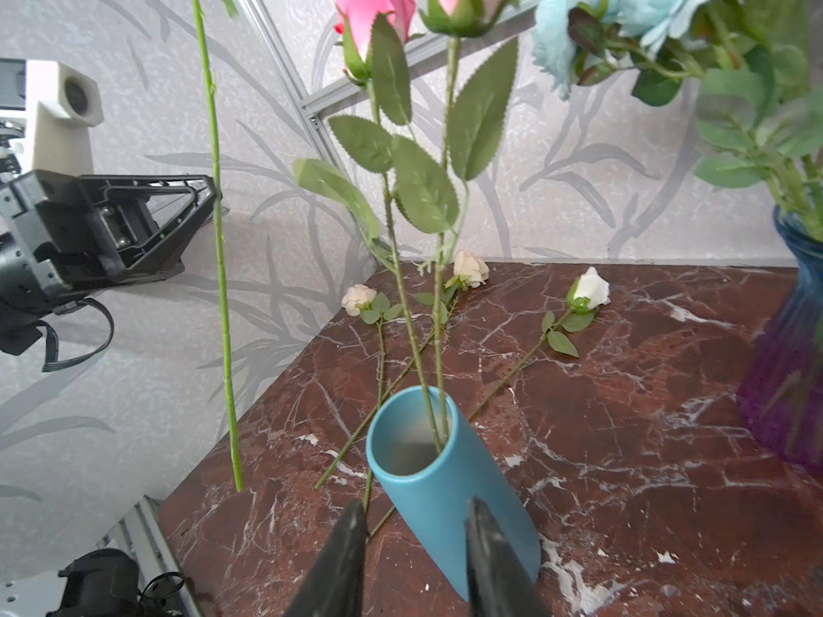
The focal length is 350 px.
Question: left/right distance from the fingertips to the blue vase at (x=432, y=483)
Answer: Best guess: 0.6 inches right.

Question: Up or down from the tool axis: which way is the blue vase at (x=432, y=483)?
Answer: The gripper should go down.

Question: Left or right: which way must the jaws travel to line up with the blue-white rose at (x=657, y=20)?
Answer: I'd say right.

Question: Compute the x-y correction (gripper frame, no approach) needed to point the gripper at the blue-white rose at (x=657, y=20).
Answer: You'd move 5.9 inches right and 5.5 inches up.

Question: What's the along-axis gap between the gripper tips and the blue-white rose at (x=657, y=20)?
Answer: About 7.8 inches, forward only.

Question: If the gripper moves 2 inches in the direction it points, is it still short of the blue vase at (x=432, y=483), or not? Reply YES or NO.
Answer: YES.

